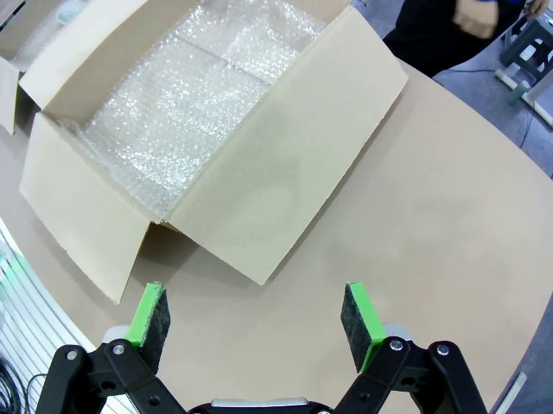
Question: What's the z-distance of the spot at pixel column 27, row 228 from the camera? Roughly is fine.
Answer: From the viewpoint of this photo, the spot at pixel column 27, row 228 is 39 cm away.

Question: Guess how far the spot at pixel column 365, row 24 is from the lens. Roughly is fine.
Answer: By my estimate, the spot at pixel column 365, row 24 is 31 cm from the camera.

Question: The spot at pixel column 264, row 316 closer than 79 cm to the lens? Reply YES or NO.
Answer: YES

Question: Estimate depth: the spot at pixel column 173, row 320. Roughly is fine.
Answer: The spot at pixel column 173, row 320 has a depth from the camera of 35 cm.

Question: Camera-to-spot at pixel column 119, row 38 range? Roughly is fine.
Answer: Looking through the camera, the spot at pixel column 119, row 38 is about 34 cm away.

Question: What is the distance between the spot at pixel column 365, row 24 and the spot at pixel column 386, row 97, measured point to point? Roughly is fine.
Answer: The straight-line distance between the spot at pixel column 365, row 24 and the spot at pixel column 386, row 97 is 9 cm.

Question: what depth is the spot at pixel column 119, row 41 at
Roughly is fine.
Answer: From the lens, the spot at pixel column 119, row 41 is about 34 cm away.

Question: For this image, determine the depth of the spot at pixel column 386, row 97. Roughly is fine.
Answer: The spot at pixel column 386, row 97 has a depth from the camera of 34 cm.

